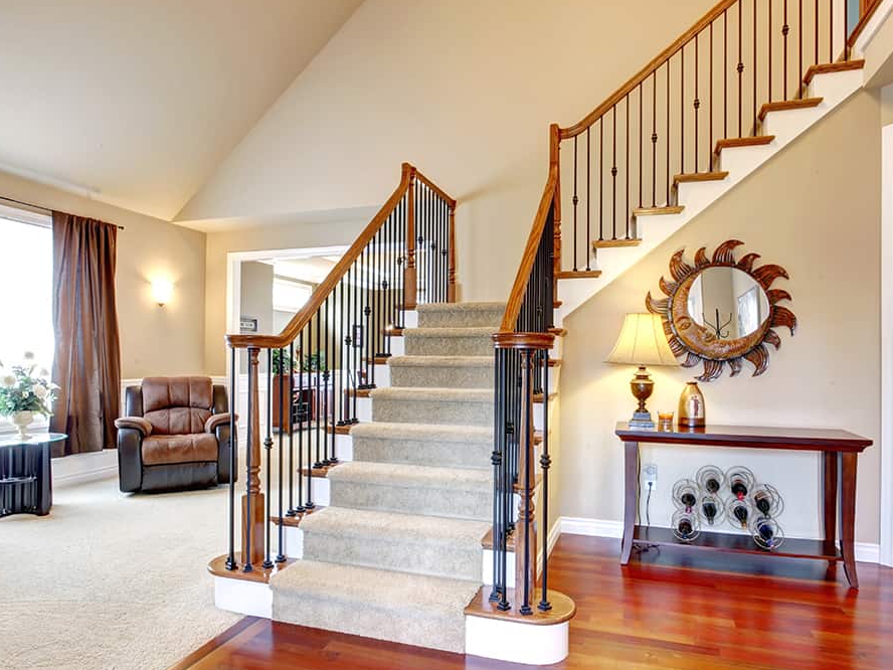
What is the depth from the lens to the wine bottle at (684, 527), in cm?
326.8
